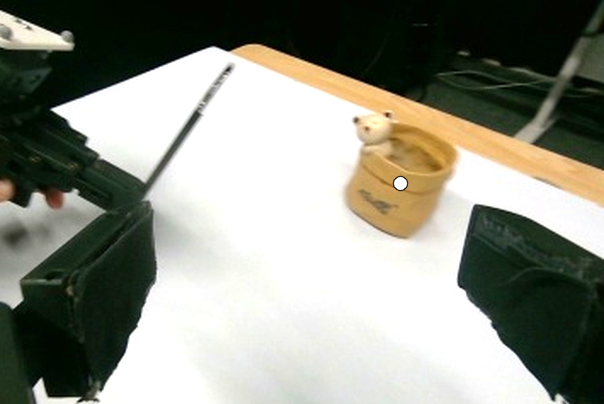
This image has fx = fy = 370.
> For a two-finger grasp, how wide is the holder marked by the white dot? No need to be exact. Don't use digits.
seven centimetres
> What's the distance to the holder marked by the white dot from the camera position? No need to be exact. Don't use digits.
twenty-nine centimetres
